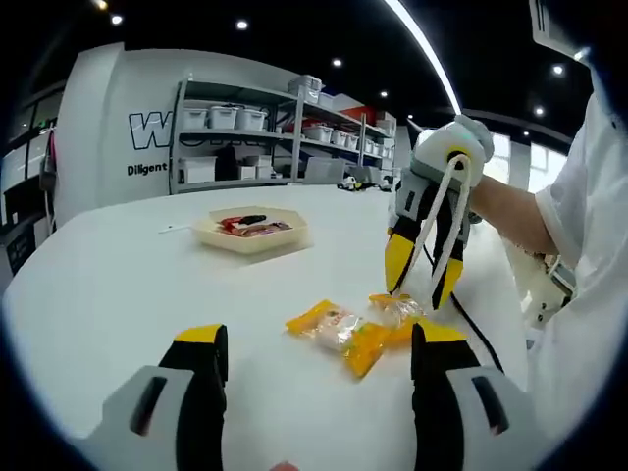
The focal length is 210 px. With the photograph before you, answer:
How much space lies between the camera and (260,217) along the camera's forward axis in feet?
1.262

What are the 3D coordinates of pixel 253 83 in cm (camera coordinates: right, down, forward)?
(-90.6, -213.7, 222.2)

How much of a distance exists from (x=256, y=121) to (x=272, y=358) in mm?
2392

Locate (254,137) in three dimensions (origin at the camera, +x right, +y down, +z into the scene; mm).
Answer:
(-741, -1147, 2139)

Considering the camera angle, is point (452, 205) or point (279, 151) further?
point (279, 151)

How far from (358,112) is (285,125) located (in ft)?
5.537

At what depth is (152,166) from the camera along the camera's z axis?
1.723 m

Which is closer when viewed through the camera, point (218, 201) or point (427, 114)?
point (218, 201)

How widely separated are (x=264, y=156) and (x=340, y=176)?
1.013m

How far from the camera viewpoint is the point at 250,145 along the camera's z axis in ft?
8.448

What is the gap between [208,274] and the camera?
0.232 metres

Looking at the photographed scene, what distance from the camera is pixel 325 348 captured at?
0.480 feet

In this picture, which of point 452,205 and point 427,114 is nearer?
point 452,205

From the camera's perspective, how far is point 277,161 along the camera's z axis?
2.871 m

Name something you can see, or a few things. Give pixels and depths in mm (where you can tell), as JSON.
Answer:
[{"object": "smooth white table", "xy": [118, 294]}, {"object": "trailing black cable", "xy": [481, 337]}, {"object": "white sleeve", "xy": [579, 207]}, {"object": "pale hexagonal tray", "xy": [253, 237], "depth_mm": 279}]

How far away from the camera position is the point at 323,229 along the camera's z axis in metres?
0.452

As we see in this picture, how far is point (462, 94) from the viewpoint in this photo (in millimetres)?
2609

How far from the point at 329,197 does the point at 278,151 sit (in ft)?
7.571
